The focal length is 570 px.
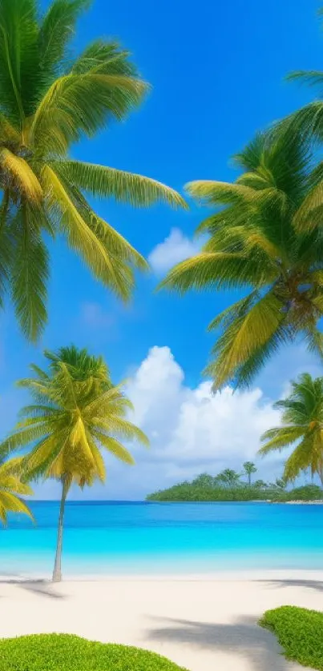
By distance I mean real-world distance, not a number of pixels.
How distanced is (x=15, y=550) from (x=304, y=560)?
17623 millimetres

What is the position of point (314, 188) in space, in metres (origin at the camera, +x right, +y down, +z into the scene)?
(2.30, -2.21, 8.61)

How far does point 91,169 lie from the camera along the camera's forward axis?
32.7 feet

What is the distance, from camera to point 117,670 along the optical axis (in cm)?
611

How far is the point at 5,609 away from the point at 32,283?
7.58 meters

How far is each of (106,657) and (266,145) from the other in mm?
8535

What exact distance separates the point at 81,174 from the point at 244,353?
14.4 feet

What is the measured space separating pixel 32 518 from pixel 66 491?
206 cm

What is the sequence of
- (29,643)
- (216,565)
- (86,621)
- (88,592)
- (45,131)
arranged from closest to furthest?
(29,643)
(45,131)
(86,621)
(88,592)
(216,565)

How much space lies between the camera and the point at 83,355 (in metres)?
19.2

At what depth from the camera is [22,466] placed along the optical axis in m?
17.8

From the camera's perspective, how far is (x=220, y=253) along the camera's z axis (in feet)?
35.5

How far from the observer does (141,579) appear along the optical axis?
72.8 feet

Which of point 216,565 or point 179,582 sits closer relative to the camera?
point 179,582

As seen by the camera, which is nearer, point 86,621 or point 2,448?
point 86,621

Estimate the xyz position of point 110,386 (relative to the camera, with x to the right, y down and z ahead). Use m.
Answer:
(-1.69, 1.69, 18.95)

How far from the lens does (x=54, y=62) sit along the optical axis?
9.84m

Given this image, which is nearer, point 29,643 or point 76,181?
point 29,643

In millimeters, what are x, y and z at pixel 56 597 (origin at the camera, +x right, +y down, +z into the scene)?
(-2757, 6902, 15070)

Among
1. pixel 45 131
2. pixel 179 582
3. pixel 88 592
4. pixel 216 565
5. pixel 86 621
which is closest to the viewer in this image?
pixel 45 131

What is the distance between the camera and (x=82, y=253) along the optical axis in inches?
368

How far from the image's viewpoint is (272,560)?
30.4 meters

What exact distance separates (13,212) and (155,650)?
7605mm
